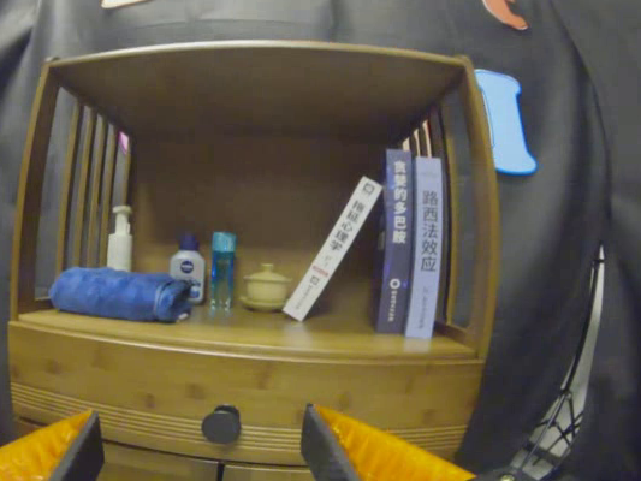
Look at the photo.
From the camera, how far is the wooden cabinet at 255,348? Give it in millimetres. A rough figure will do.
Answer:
372
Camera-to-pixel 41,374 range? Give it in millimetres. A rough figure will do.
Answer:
320
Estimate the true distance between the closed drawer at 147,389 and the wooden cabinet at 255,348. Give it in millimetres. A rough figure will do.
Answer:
120
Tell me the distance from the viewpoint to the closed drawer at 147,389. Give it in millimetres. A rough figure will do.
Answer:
336
